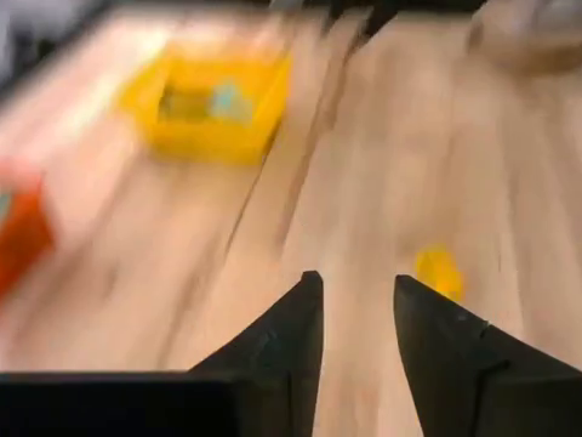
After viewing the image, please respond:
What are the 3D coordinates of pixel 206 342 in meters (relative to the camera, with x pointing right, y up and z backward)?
(-0.059, -0.088, -0.283)

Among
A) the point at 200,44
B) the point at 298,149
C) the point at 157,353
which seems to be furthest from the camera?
the point at 200,44

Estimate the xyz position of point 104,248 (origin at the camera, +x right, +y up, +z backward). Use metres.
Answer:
(-0.158, -0.025, -0.348)

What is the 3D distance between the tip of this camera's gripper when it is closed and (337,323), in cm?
18.4

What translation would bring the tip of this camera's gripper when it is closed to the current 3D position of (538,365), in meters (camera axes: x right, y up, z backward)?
(0.018, -0.002, 0.052)

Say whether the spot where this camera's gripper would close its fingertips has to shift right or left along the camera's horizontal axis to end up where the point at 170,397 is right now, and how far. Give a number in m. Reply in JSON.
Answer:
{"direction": "left", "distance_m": 0.030}

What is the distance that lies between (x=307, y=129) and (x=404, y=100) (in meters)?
0.122

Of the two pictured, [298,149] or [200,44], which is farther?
[200,44]

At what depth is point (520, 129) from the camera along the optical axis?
39.8 cm

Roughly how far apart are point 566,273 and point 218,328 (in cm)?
26.9

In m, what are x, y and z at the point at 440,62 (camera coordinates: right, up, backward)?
(0.193, 0.201, -0.490)

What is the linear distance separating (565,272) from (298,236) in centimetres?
21.5

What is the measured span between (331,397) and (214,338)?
93 millimetres

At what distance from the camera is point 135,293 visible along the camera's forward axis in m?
0.316

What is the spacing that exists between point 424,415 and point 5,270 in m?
0.334

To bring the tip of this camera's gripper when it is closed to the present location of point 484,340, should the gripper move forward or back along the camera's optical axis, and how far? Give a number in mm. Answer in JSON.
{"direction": "back", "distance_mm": 43}

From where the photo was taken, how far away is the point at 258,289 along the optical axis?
307mm

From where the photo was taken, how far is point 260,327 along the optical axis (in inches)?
2.93

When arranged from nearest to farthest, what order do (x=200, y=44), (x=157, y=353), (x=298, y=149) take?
1. (x=157, y=353)
2. (x=298, y=149)
3. (x=200, y=44)

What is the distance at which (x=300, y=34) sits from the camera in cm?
56.7

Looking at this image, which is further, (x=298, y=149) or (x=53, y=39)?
(x=53, y=39)

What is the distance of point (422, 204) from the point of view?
346mm

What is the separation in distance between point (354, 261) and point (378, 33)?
1.267ft

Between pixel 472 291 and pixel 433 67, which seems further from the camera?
pixel 433 67

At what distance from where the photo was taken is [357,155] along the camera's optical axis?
394 mm

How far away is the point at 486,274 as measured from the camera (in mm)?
294

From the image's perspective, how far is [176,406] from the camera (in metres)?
0.036
